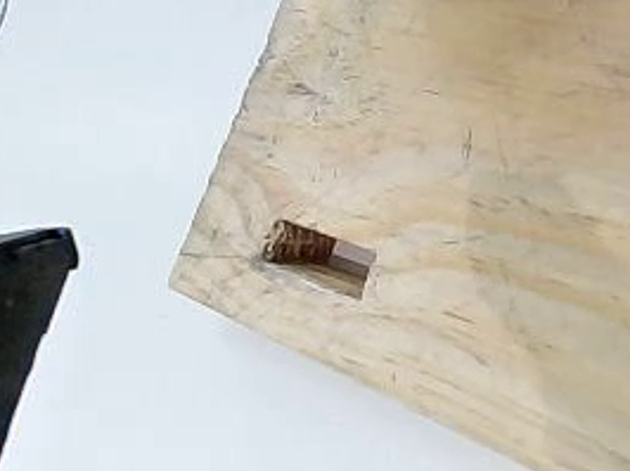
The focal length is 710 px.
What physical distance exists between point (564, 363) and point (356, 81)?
9.8 centimetres

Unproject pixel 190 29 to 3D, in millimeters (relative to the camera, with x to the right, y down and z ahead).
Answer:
(-48, -82, 296)

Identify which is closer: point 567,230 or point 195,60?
point 567,230

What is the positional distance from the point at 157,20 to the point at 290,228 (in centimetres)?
14.3

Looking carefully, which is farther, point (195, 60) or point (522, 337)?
point (195, 60)

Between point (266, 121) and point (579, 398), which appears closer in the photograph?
point (579, 398)

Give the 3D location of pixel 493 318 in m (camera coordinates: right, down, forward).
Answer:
(0.042, 0.020, 0.164)

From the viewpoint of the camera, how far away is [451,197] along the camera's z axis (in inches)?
6.93

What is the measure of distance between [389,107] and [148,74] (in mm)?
143

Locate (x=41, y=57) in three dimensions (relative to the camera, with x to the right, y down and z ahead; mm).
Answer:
(-121, -81, 350)

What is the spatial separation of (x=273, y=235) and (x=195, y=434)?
0.257ft

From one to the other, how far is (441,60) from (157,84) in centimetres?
14.8

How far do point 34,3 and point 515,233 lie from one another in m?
0.286

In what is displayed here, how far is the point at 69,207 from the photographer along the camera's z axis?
0.314 m

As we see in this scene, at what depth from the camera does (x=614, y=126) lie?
15.4 centimetres

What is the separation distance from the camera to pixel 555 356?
153 millimetres

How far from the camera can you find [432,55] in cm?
18.9

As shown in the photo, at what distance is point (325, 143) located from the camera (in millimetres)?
205

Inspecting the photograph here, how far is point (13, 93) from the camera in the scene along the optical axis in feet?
1.168

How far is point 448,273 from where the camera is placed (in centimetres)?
17.3

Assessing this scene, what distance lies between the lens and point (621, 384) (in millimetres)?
144
